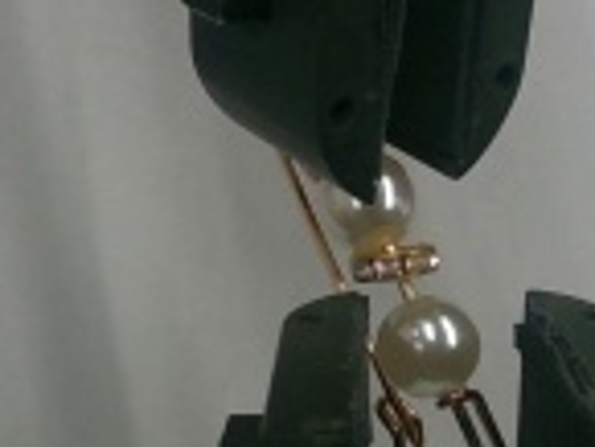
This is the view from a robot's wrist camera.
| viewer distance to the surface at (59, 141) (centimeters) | 15.9 |
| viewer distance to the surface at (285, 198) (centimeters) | 16.8 |
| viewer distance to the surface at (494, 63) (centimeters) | 9.5 |
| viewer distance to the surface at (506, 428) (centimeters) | 16.2 |
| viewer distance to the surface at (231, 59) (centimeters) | 9.5 |
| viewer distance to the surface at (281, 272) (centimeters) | 16.2 |
